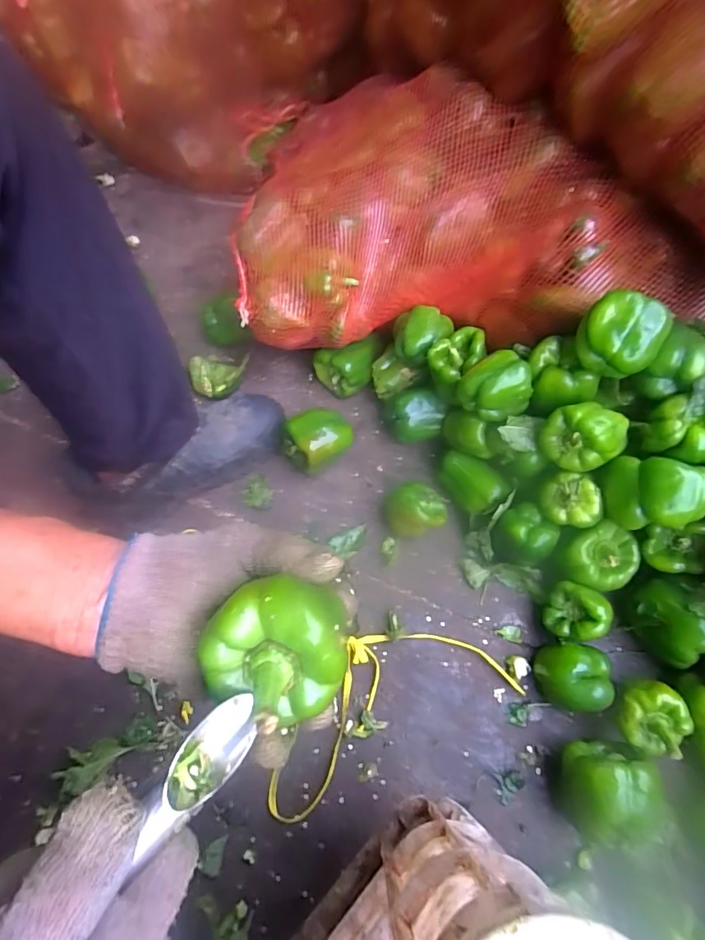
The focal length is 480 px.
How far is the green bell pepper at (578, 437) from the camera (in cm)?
49.9
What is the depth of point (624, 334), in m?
0.43
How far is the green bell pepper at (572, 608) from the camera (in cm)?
53.6
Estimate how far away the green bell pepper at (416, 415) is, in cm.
64.8
